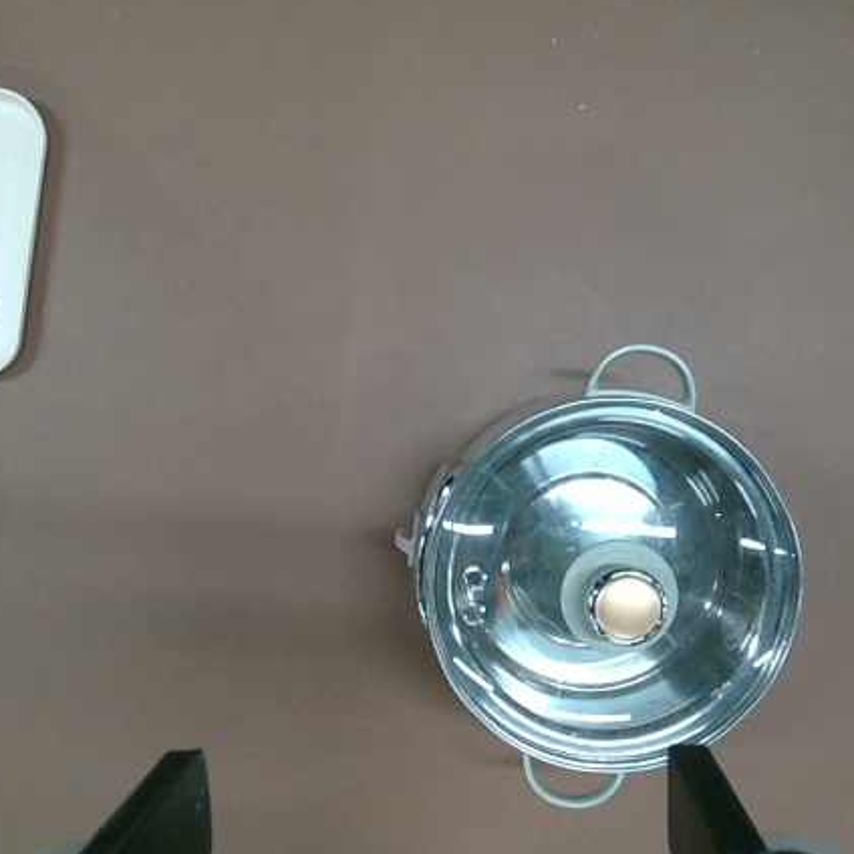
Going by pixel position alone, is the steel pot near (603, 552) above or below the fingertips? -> above
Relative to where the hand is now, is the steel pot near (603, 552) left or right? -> right
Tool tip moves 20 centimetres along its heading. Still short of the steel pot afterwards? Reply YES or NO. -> YES
